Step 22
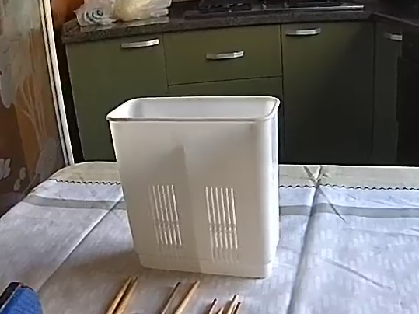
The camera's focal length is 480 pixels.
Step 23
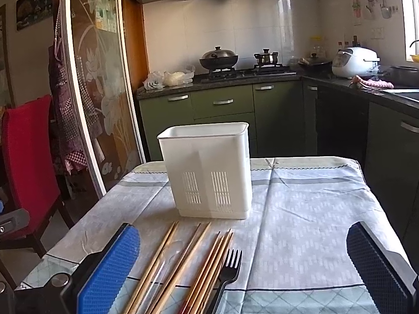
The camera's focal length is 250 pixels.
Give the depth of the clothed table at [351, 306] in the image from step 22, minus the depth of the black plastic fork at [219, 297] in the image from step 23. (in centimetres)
10.5 centimetres
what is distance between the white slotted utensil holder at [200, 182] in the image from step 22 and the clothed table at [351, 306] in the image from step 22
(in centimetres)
16.9 centimetres
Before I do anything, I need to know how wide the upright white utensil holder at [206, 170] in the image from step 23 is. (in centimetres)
14.2 centimetres
